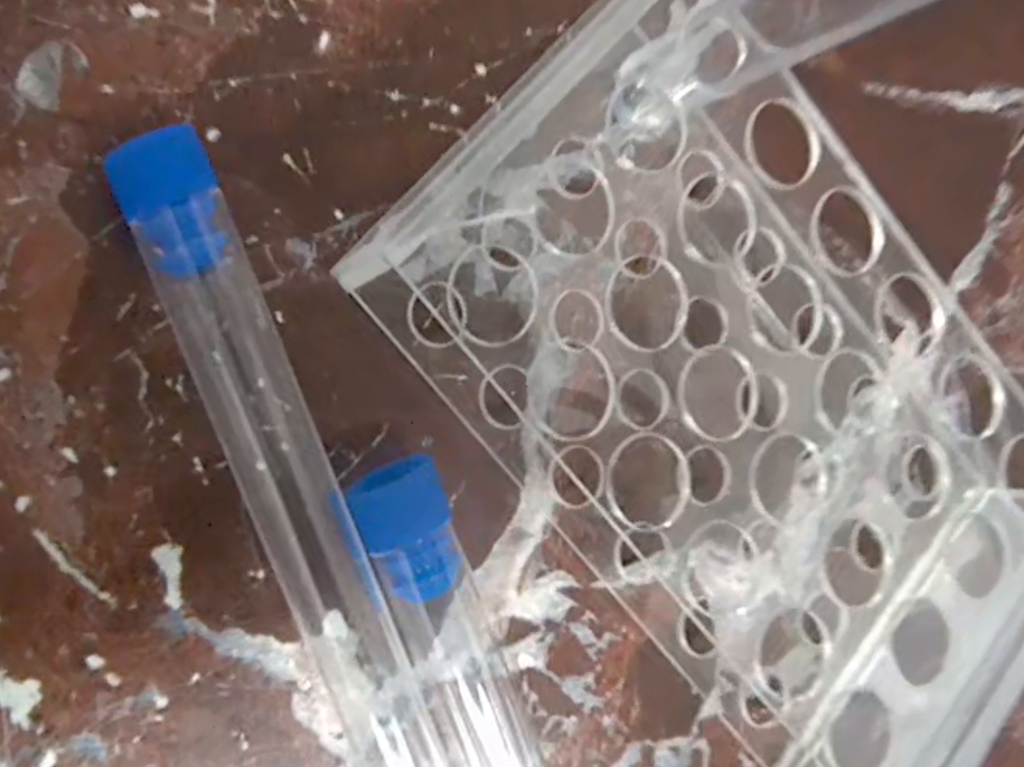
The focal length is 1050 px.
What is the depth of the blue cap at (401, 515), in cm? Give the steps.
Real span ≈ 2.2 cm
Endpoints: (383, 467), (433, 601)
Span in pixels = sqrt((433 - 383)^2 + (601 - 467)^2) = 143 px
Distance = focal length * real span / span in pixels = 1050 * 2.2 / 143 = 16.2 cm
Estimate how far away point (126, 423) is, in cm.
17.1
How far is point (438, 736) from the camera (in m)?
0.18
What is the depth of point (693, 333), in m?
0.21
